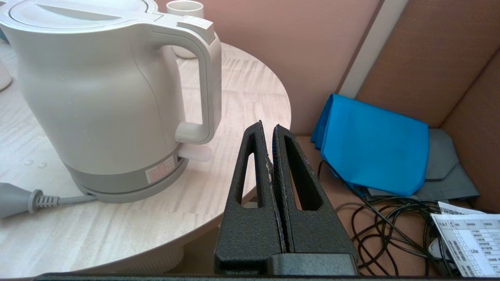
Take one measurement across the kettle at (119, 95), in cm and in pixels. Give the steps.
Physical span ~ 15.5 cm
Edge pixels: (28, 105), (221, 85)
Span in the image = sqrt((221 - 28)**2 + (105 - 85)**2) = 194 px
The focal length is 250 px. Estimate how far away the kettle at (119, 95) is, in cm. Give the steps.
Distance = focal length * physical span / span in the image = 250 * 15.5 / 194 = 20.0 cm
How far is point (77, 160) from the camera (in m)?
0.231
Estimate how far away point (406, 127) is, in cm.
69.8
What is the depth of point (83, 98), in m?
0.188
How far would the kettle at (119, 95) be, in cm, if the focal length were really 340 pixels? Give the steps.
Distance = focal length * physical span / span in the image = 340 * 15.5 / 194 = 27.2 cm
